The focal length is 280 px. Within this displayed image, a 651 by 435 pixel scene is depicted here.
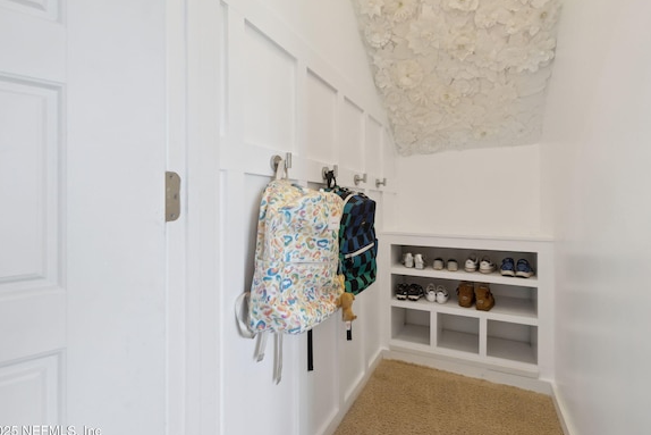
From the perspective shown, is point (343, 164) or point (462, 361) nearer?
point (343, 164)

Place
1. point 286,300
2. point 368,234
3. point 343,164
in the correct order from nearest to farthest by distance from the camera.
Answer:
point 286,300 → point 368,234 → point 343,164

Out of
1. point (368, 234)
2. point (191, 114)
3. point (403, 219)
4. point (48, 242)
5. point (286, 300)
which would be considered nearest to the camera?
point (48, 242)

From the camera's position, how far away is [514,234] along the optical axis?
1.76 m

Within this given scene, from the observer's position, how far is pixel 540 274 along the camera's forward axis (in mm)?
1536

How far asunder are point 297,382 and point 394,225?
1307 mm

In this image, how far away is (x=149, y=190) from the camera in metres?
0.49

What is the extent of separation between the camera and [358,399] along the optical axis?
59.1 inches

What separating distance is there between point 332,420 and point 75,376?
1.14 m

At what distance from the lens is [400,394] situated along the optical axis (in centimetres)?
153

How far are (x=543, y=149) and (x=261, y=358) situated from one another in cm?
185

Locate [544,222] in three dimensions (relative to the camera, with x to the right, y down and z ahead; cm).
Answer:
(132, 3, 164)

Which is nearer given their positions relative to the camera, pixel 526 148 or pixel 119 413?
pixel 119 413

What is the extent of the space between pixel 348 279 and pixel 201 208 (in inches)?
26.7

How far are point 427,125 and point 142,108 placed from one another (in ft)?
5.61

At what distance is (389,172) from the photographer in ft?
6.49

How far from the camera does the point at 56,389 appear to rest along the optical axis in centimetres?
42

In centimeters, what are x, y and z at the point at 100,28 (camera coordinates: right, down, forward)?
(-33, -28, 44)

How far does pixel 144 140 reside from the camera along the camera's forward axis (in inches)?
19.0

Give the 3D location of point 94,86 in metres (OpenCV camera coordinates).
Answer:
(-0.34, -0.19, 0.44)

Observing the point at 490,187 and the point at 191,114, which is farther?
the point at 490,187

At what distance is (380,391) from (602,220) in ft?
4.30

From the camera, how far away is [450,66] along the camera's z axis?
1492 mm
